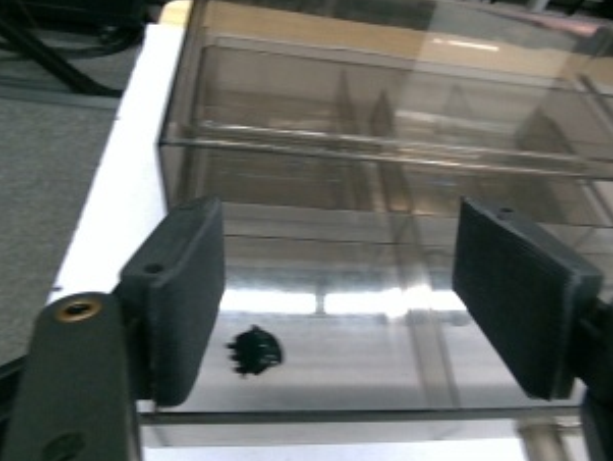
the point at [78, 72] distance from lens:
1177 mm
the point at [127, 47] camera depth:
1394 mm
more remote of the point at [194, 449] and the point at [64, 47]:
The point at [64, 47]
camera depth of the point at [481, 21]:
237 mm
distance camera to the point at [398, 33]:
234 mm
